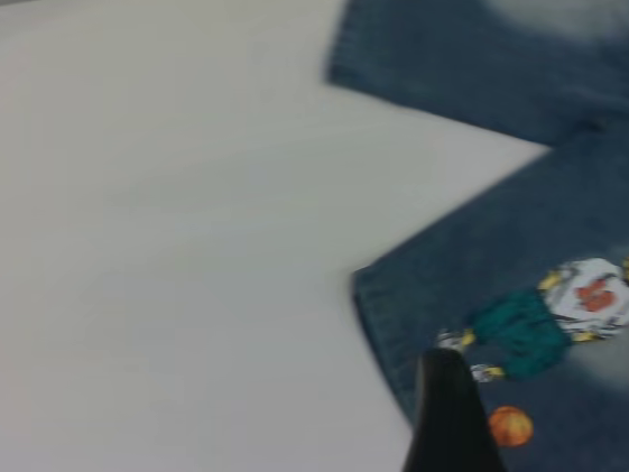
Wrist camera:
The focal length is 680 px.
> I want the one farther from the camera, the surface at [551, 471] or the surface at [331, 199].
The surface at [331, 199].
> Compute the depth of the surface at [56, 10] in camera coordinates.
66.4 cm.
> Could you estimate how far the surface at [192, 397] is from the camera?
49.7 cm.
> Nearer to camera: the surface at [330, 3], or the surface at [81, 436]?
The surface at [81, 436].
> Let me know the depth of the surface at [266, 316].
52.0 cm.
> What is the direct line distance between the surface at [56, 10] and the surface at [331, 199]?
33.3 cm.
